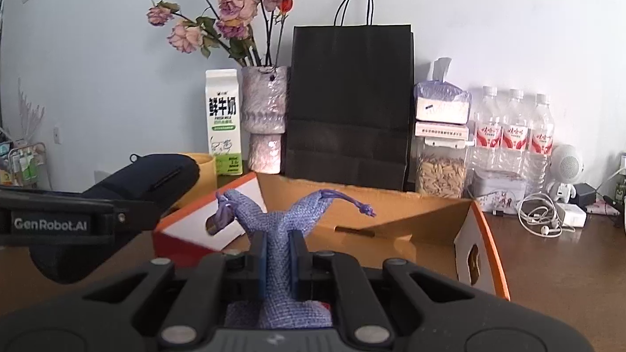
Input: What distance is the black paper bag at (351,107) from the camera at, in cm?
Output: 62.4 centimetres
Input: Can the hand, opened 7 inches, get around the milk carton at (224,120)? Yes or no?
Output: Yes
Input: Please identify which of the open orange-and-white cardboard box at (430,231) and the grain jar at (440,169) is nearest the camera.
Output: The open orange-and-white cardboard box
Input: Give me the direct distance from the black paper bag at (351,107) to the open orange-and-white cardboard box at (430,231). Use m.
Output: 0.300 metres
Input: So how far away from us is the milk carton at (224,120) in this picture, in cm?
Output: 70.1 centimetres
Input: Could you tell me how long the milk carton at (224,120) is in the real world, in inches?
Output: 9.3 inches
